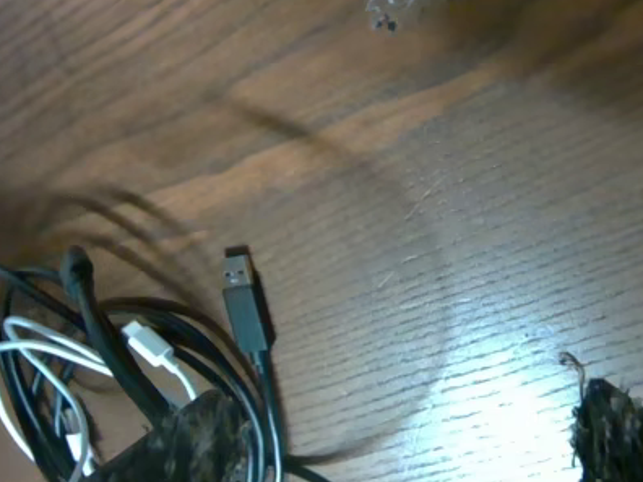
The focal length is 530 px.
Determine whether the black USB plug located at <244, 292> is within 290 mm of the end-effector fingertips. Yes
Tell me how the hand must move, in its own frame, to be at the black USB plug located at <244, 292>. 61 mm to the left, 34 mm down, 115 mm forward
